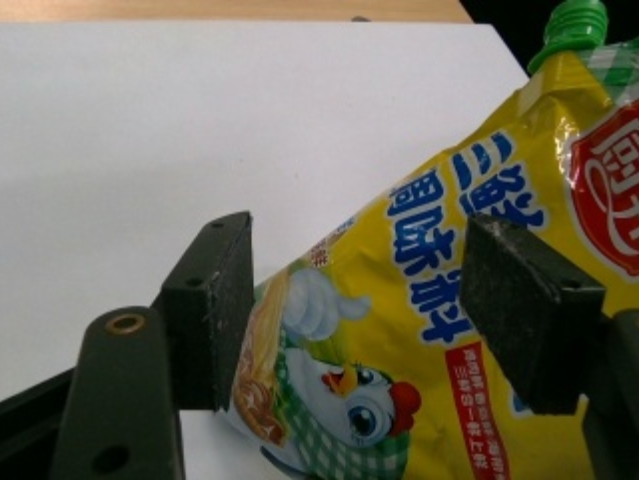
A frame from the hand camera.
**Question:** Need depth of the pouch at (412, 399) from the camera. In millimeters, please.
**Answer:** 135

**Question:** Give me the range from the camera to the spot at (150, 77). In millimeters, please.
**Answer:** 263

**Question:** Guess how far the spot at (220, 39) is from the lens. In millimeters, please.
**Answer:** 308

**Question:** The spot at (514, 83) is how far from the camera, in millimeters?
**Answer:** 537

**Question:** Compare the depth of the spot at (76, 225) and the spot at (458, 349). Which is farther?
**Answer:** spot at (76, 225)

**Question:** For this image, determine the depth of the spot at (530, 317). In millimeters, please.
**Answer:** 76

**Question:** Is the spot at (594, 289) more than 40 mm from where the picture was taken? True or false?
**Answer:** true

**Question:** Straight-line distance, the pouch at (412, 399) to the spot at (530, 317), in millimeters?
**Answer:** 70

